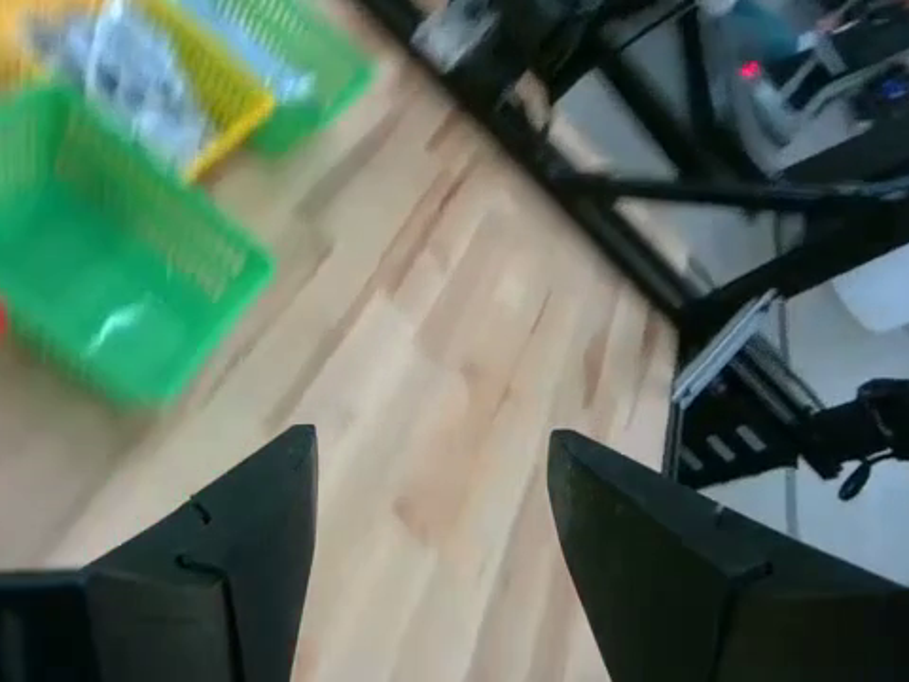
Counting only the direction the gripper points, the green bin at pixel <116, 262> is ahead of the jaw tips by 0.247 m.
The along-axis distance from the fingertips to the yellow bin at pixel <233, 95> works out to 0.342 m.
You point straight at the yellow bin at pixel <233, 95> after moving 0.111 m to the left and 0.074 m up.
Centering the tool tip on the green bin at pixel <116, 262> calls for a sideways translation of 0.164 m to the left.
